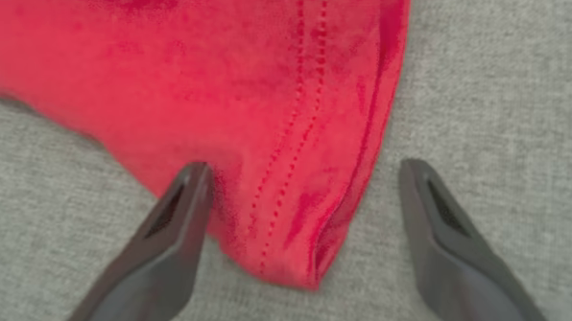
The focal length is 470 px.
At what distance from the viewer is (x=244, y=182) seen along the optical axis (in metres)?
0.102

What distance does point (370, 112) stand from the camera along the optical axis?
0.338 ft

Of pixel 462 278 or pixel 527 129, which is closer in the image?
pixel 462 278

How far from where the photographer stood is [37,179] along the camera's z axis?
0.129 meters

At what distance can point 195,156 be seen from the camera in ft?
0.361

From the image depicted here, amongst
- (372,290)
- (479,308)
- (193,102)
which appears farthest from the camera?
(193,102)

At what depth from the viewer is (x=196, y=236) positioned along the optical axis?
93 mm

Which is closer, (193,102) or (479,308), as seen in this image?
(479,308)

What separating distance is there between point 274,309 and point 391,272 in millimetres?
25

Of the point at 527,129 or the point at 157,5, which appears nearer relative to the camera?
the point at 527,129

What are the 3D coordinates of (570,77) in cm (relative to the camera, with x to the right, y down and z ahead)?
(6.1, -1.8, 10.0)

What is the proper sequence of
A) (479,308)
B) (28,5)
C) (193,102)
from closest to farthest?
(479,308), (193,102), (28,5)

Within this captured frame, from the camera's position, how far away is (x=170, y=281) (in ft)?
0.274

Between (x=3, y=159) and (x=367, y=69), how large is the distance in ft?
0.347

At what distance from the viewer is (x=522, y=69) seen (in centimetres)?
10.4

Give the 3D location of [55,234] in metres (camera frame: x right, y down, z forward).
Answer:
(-0.059, 0.019, 0.121)

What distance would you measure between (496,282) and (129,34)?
0.108 meters

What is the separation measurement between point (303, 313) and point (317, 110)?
0.043m

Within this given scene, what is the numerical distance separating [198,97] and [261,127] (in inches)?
0.81

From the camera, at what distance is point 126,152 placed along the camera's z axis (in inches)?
4.64

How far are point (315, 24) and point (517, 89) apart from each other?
4.7 centimetres

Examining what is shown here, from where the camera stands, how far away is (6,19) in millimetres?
139

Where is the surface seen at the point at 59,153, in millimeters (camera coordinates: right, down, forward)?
(-62, -2, 130)
